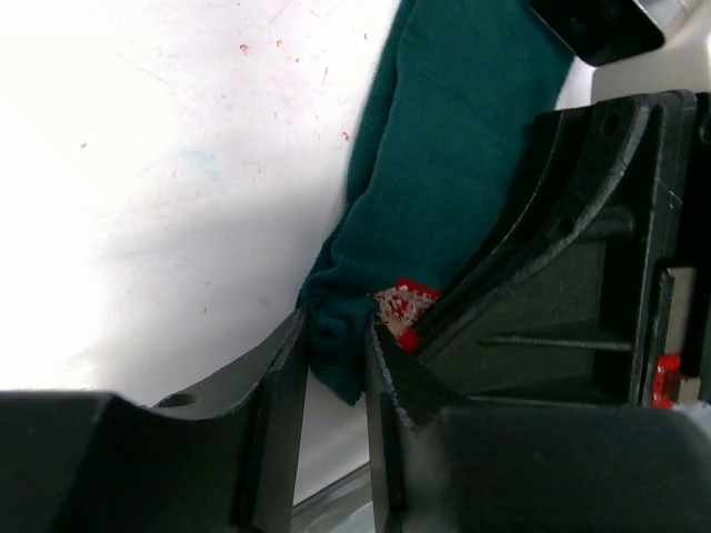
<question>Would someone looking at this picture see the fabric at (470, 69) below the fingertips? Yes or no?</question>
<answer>No.</answer>
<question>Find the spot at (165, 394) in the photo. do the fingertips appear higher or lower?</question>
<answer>The fingertips are higher in the photo.</answer>
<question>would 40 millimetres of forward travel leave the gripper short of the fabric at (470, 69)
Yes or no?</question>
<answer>yes</answer>
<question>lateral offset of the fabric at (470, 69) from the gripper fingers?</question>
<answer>Centering the tool tip on the fabric at (470, 69) calls for a sideways translation of 52 millimetres right.</answer>
